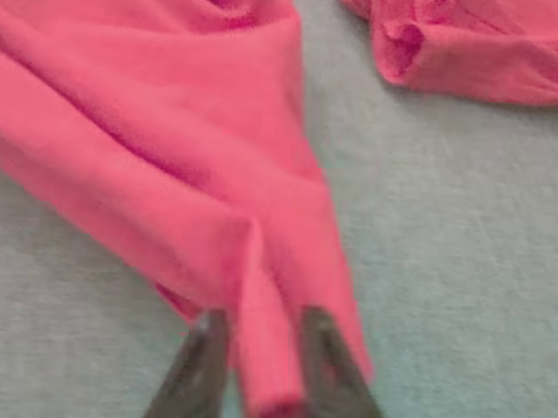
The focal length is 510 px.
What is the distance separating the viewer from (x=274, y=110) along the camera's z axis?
0.501ft

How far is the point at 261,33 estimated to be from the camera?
16.9cm

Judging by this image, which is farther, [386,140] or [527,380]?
[386,140]

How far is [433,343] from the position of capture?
0.15 meters

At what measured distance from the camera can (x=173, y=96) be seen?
15.3 centimetres

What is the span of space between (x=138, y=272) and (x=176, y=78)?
0.06m

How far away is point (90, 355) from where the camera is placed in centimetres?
12.9

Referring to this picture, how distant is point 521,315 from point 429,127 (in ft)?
0.25

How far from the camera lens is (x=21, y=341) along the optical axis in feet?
0.42

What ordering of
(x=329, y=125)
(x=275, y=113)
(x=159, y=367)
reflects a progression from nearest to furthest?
(x=159, y=367) < (x=275, y=113) < (x=329, y=125)

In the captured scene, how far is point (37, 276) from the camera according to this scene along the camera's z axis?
0.14 metres

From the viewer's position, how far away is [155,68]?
6.20 inches

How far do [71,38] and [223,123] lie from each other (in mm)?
54

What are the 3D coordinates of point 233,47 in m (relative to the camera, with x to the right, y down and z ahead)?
(-0.014, -0.049, 0.163)

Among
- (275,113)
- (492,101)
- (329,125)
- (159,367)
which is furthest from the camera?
(492,101)

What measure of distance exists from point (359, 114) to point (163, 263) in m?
0.10

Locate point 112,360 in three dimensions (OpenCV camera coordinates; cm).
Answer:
(-4.5, 4.0, 13.0)

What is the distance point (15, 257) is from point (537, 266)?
16.5 cm

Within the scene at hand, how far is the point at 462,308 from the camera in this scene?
15.9 centimetres

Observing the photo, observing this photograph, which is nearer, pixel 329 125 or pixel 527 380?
pixel 527 380

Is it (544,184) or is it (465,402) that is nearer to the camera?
(465,402)

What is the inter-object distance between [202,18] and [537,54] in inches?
5.05

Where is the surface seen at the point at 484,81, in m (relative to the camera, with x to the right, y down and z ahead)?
(0.079, -0.049, 0.208)
